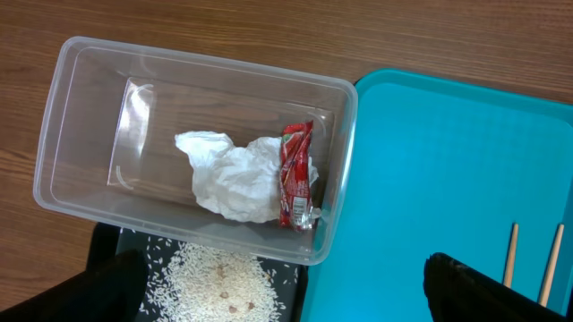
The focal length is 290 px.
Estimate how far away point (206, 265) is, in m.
0.38
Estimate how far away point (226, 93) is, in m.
0.39
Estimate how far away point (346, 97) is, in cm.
28.9
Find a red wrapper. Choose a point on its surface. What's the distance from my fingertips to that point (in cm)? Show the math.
Where the fingertips would meet: pixel (284, 263), depth: about 9.5 cm
Red wrapper: pixel (297, 219), depth: about 33.7 cm
Ahead = object depth - fingertip depth = 33.7 - 9.5 = 24.2 cm
Right of the fingertips: about 1.2 cm
Down from the fingertips: about 3.4 cm
Total distance = sqrt(ahead^2 + right^2 + down^2) = sqrt(24.2^2 + 1.2^2 + 3.4^2) = 24.5 cm
